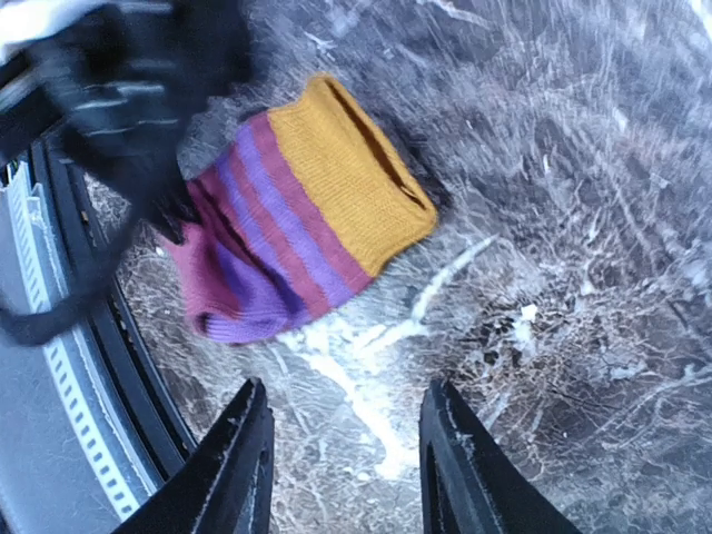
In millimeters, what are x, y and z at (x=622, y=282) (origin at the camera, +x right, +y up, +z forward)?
(106, -5, 119)

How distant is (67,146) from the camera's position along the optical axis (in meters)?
0.10

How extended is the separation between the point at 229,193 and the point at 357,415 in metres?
0.11

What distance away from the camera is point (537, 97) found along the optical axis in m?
0.13

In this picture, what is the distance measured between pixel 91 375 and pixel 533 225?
273 mm

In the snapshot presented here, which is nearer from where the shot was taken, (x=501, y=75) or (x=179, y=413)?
(x=501, y=75)

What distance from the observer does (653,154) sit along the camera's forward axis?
114 mm

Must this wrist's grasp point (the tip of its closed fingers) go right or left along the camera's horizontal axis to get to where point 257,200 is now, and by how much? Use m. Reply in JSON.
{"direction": "left", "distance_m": 0.038}

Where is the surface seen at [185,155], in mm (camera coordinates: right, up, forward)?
(-88, 62, 191)

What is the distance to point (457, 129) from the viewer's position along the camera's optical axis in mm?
143

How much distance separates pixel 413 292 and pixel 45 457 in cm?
36.4

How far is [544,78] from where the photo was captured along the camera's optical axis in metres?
0.13

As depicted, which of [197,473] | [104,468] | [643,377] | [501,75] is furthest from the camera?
[104,468]

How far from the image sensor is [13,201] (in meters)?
0.28

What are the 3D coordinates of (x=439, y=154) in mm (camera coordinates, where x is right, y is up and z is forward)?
(38, 46, 145)

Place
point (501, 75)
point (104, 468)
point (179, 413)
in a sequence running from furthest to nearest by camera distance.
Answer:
point (104, 468) → point (179, 413) → point (501, 75)

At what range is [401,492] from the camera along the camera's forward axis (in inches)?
5.73

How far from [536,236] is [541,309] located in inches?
1.09

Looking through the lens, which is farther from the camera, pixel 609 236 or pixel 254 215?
pixel 254 215

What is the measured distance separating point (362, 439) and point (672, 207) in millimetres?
162

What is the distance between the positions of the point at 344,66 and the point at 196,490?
172mm

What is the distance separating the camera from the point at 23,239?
26.1 centimetres

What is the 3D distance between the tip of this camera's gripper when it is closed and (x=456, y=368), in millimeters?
74

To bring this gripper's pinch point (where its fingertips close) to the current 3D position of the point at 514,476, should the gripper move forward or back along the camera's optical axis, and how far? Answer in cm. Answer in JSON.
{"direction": "back", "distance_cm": 3.4}

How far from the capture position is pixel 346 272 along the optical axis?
146 mm

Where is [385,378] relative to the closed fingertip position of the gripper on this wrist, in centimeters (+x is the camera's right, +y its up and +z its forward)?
(1.5, -1.5, 7.0)
